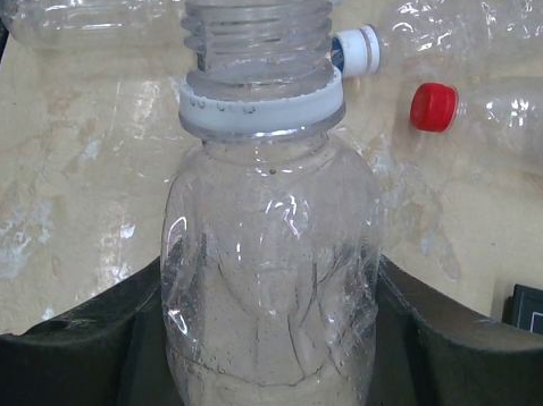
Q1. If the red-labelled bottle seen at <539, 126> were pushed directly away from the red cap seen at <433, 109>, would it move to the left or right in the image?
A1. right

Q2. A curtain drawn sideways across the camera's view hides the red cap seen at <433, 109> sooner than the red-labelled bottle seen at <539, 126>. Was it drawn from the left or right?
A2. left

